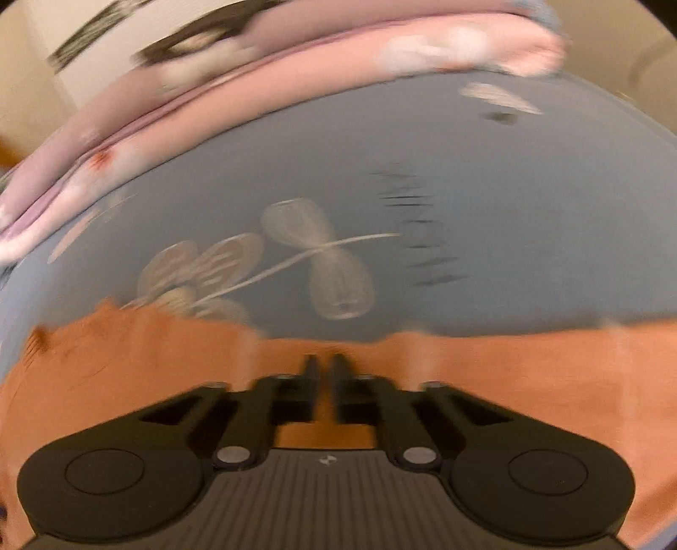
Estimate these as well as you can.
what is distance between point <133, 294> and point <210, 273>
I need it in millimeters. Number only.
99
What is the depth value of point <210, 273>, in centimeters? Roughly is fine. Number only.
24
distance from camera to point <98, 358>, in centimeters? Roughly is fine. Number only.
21
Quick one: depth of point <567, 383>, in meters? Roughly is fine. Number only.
0.11
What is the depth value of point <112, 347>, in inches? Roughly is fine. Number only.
8
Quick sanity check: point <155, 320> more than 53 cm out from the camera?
no
